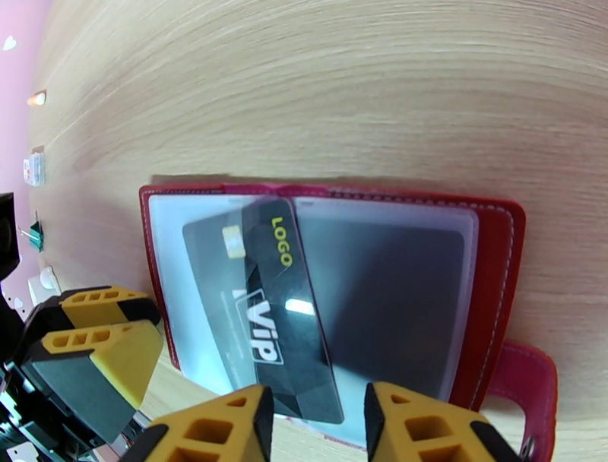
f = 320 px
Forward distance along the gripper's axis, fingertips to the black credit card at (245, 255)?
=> 1.4 inches
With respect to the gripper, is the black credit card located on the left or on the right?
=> left
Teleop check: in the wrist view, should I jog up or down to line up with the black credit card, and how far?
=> 1.2 inches up
